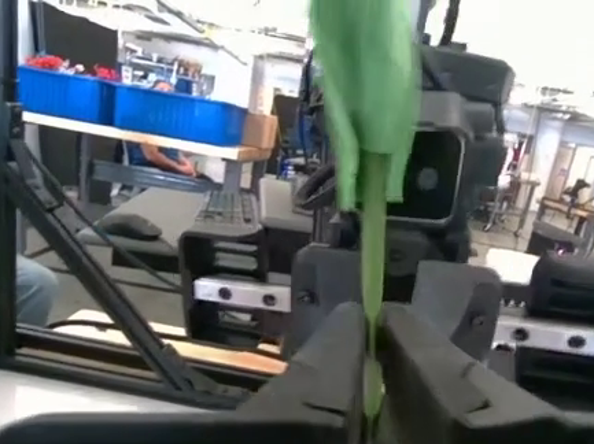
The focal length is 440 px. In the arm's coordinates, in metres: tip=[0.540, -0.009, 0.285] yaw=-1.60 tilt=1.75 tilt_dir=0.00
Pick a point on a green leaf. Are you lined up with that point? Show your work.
Green leaf: at (364, 95)
Where the gripper would land, going straight down: (373, 322)
Gap right in the picture ≈ -0.013 m
Gap up in the picture ≈ -0.007 m, ignoring height (the point only appears above the landing spot because of the viewpoint)
Picture right, in the arm's axes = (cos(yaw), sin(yaw)) = (cos(-1.60), sin(-1.60)) = (-0.029, -1.000)
Picture up, in the arm's axes = (-sin(yaw), cos(yaw)) = (1.000, -0.029)
Move = gap right * picture right + gap up * picture up = -0.013 * (-0.029, -1.000) + (-0.007) * (1.000, -0.029) = (-0.007, 0.013) m
Goal = tip + move = (0.540, -0.009) + (-0.007, 0.013) = (0.533, 0.004) m
Length of the move = sqrt((-0.007)^2 + 0.013^2) = 0.015 m
Lined up (within 0.02 m)? 0.015 < 0.02, so yes
